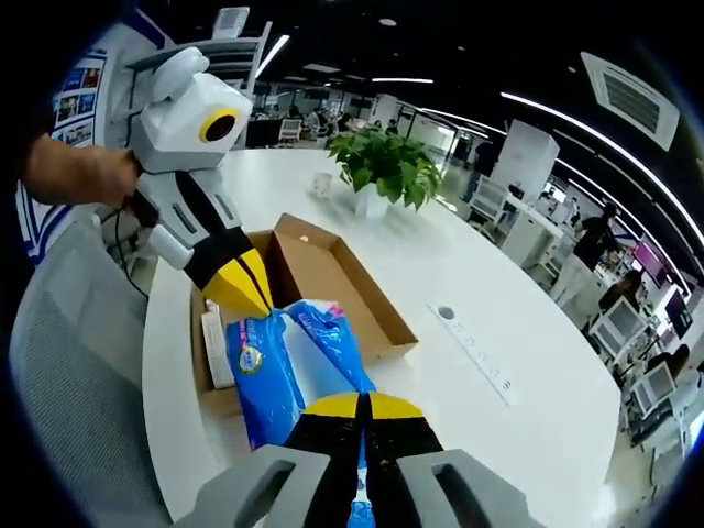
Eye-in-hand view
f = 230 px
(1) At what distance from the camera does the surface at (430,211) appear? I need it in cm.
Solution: Estimated at 100.1 centimetres.
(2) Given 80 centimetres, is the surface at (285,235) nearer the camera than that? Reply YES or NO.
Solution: YES
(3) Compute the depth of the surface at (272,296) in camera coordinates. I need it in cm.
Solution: About 40.8 centimetres.
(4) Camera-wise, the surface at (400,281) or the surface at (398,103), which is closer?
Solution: The surface at (400,281) sits closer.
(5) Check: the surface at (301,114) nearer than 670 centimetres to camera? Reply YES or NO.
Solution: YES
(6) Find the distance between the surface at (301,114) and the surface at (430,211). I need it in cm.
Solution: About 562.9 centimetres apart.
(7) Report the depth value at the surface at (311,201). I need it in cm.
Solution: Depth: 77.3 centimetres.
